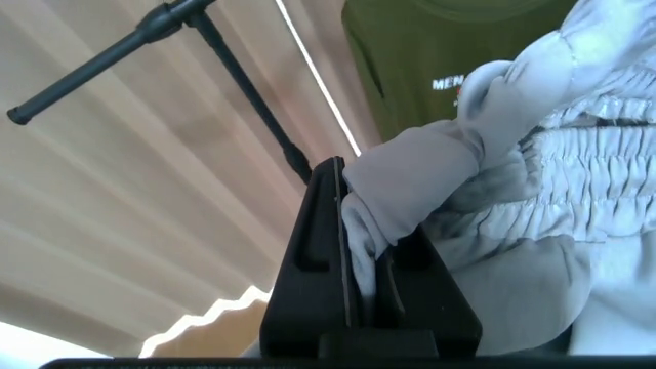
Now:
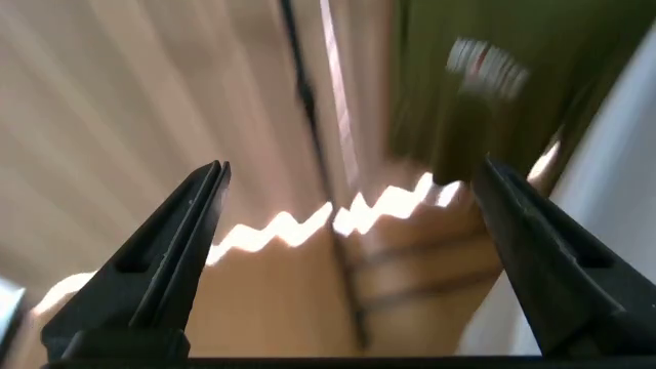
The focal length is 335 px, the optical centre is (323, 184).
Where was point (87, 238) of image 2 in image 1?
[158, 301]
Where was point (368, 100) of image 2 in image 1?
[373, 131]
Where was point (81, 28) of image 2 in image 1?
[108, 138]
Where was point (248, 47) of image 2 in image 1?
[246, 115]
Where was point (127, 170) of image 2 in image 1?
[175, 240]
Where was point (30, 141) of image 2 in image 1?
[94, 234]
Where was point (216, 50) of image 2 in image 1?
[220, 125]
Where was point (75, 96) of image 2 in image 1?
[117, 191]
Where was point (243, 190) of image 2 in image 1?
[279, 235]
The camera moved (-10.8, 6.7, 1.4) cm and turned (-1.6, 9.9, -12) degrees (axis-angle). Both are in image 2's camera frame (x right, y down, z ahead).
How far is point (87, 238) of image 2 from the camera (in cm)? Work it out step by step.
Match in image 1: (158, 301)
Lens distortion: small
Without the rotation = (158, 301) rotated by (1.6, -9.9, 12) degrees = (58, 256)
Parallax in x = 58 - 87 = -29 px
Pixels from centre = 58 - 323 = -265 px
Depth = (focal length · move right - pixels from centre · move ahead) / parallax = (335 · (-10.8) - (-265) · 1.4) / (-29) = (-3618 - (-371)) / (-29) = -3247 / (-29) = 112.0 cm
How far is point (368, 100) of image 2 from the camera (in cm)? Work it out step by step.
Match in image 1: (373, 131)
Lens distortion: small
Without the rotation = (373, 131) rotated by (1.6, -9.9, 12) degrees = (326, 128)
Parallax in x = 326 - 368 = -42 px
Pixels from centre = 326 - 323 = 3 px
Depth = (focal length · move right - pixels from centre · move ahead) / parallax = (335 · (-10.8) - 3 · 1.4) / (-42) = (-3618 - 4.2) / (-42) = -3622.2 / (-42) = 86.2 cm
